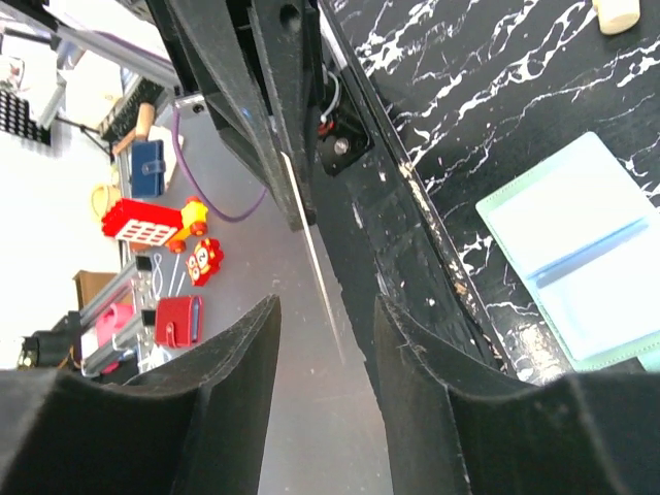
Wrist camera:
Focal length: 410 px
Is pixel x=505, y=368 out past 200 millimetres from the camera? True or false?
True
Is the card holder located at x=567, y=206 farther from the camera than the table located at x=495, y=93? True or false?
False
What depth would a depth sensor at the camera report for pixel x=105, y=473?
Around 40 millimetres
Is pixel x=549, y=368 farther from the camera than pixel x=64, y=226, or is it the other way around?
Pixel x=64, y=226
